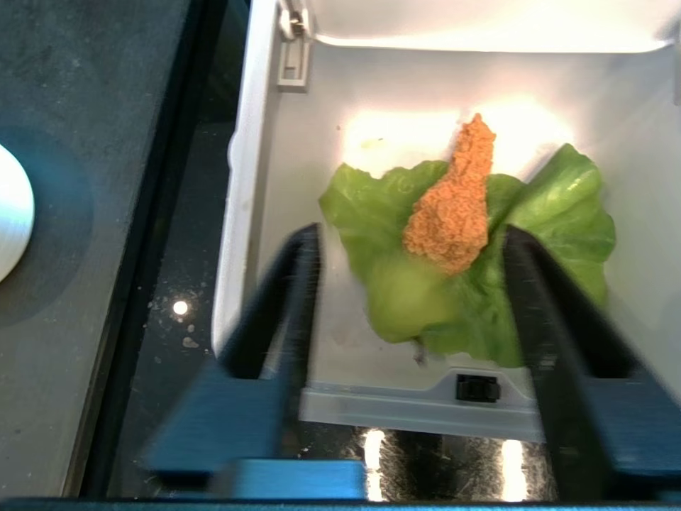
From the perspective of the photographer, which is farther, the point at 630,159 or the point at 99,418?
the point at 99,418

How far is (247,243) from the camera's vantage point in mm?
138

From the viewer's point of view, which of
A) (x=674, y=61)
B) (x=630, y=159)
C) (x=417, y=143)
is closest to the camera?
(x=674, y=61)

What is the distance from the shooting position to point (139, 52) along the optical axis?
29.0 centimetres

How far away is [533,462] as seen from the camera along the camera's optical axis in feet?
0.741

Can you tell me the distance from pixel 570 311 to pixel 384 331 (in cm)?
13.8

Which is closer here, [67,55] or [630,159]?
[630,159]

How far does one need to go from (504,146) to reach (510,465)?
163mm

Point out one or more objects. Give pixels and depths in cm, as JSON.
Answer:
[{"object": "lettuce", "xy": [415, 284], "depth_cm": 21.3}]

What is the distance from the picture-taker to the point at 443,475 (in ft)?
0.751

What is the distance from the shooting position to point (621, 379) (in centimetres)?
6.8

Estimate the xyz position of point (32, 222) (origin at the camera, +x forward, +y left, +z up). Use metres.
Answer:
(0.275, 0.175, 0.019)

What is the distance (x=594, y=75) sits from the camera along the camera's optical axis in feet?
0.653

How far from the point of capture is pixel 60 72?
0.967 feet

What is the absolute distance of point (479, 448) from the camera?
0.754 feet

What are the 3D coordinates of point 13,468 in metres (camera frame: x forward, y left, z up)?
(0.255, 0.173, -0.113)

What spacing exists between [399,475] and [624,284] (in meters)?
0.143

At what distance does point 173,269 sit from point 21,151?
0.391 feet
